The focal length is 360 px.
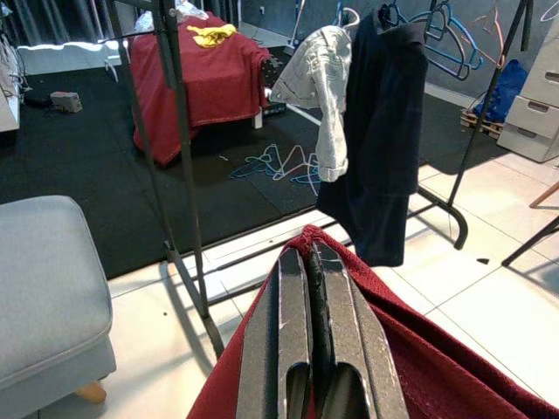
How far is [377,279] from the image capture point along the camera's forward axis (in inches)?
3.98

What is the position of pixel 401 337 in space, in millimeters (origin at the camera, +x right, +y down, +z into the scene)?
(31, 33, 90)

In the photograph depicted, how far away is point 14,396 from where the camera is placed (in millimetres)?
642

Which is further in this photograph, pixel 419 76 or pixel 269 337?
pixel 419 76

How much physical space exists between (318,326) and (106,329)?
2.398 feet

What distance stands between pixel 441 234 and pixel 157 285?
1.12 m

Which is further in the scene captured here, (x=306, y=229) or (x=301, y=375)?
(x=306, y=229)

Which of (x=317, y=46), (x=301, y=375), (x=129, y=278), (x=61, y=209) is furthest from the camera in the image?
(x=129, y=278)

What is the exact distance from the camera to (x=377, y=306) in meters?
0.10

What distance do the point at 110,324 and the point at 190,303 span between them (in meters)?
0.44

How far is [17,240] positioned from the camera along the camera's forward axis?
0.81m

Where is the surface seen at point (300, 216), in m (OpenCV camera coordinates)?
(0.074, 0.031, 1.500)

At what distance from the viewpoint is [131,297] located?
113.6cm

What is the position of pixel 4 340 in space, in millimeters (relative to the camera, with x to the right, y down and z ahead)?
(-486, 232, 611)

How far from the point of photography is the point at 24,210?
0.91 meters

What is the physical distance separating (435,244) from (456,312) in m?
0.33

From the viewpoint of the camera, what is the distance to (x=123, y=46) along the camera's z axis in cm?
77.9

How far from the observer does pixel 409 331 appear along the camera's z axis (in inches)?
3.50

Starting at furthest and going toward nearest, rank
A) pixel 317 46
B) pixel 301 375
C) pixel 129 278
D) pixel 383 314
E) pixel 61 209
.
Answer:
1. pixel 129 278
2. pixel 61 209
3. pixel 317 46
4. pixel 383 314
5. pixel 301 375

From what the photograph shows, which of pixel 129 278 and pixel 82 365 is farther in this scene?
pixel 129 278

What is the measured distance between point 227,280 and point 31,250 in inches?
22.95

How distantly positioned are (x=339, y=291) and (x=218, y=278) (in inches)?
46.46

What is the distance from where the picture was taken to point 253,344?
0.07 meters
